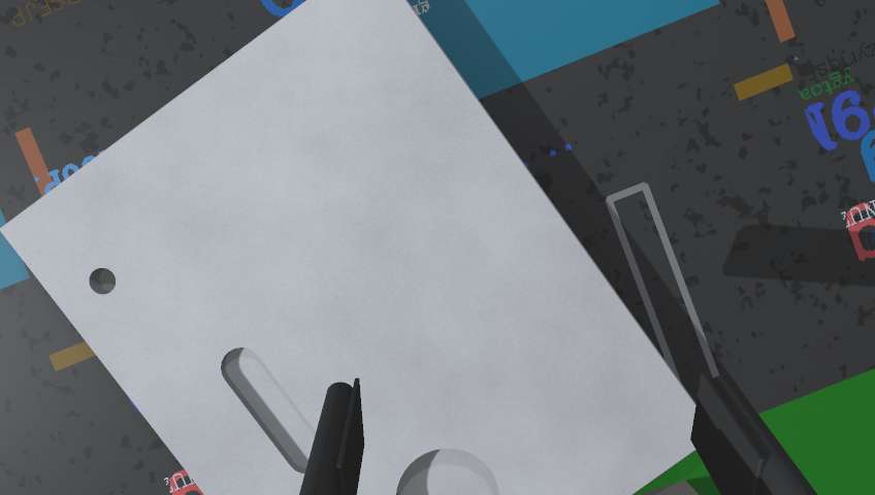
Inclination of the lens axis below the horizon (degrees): 87
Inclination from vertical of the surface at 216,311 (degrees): 90
